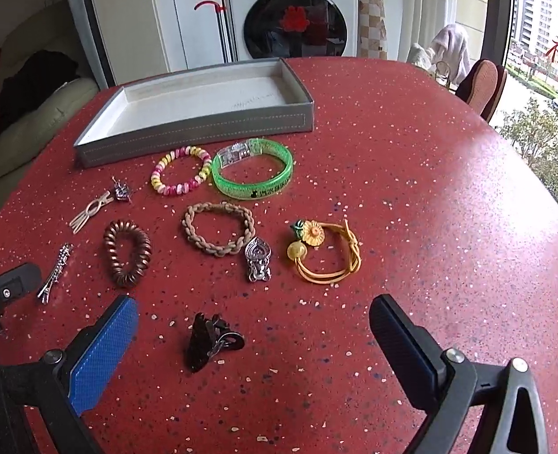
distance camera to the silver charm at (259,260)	17.7 centimetres
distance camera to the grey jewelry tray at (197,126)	27.2 centimetres
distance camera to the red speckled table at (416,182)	24.3 centimetres
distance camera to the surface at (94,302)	16.7 centimetres
